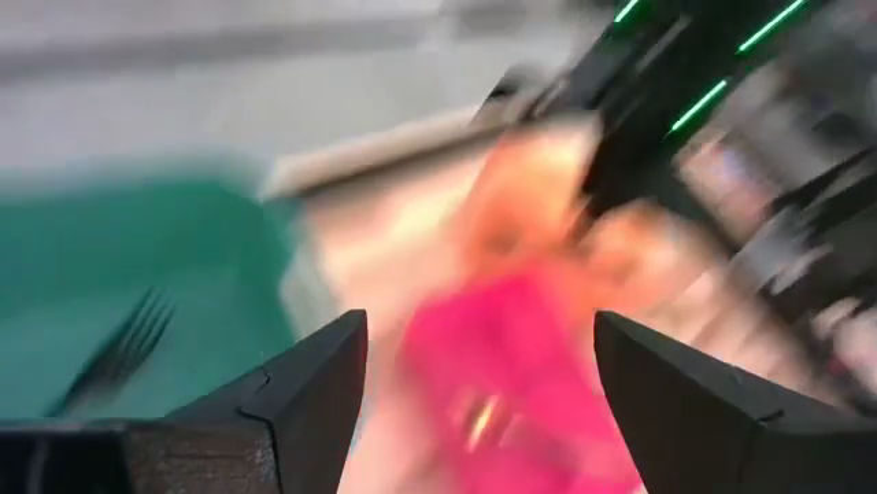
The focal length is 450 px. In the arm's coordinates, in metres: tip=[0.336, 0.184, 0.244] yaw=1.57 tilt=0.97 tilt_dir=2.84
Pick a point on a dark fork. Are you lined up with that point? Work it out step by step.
Dark fork: at (118, 349)
Where the gripper would land, going straight down: (317, 456)
Gap right in the image ≈ -0.135 m
Gap up in the image ≈ 0.055 m
Image right, in the arm's axes = (cos(yaw), sin(yaw)) = (cos(1.57), sin(1.57)) = (0.001, 1.000)
Image up, in the arm's axes = (-sin(yaw), cos(yaw)) = (-1.000, 0.001)
Move = gap right × image right + gap up × image up = -0.135 × (0.001, 1.000) + 0.055 × (-1.000, 0.001) = (-0.055, -0.135) m
Goal = tip + move = (0.336, 0.184) + (-0.055, -0.135) = (0.281, 0.049) m
Distance to move = √((-0.055)² + (-0.135)²) = 0.146 m
Lined up (within 0.02 m)? 0.146 ≥ 0.02, so no
